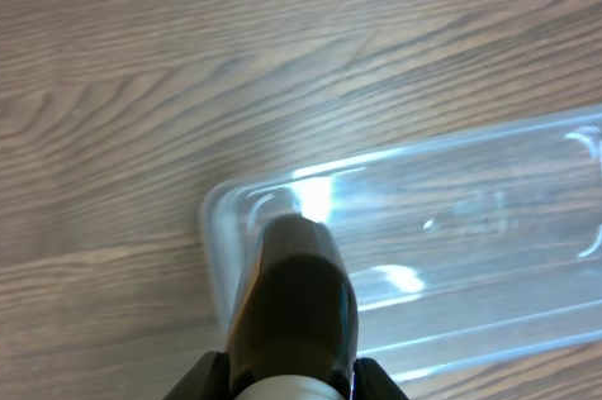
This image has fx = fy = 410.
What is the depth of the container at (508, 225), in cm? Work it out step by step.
True size ~ 19.2 cm
Edge pixels: (440, 136), (486, 362)
Apparent size = sqrt((486 - 440)**2 + (362 - 136)**2) = 231 px
Depth = focal length * true size / apparent size = 410 * 19.2 / 231 = 34.1 cm
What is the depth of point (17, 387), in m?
0.330
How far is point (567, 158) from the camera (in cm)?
32.5
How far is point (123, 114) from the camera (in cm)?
30.7
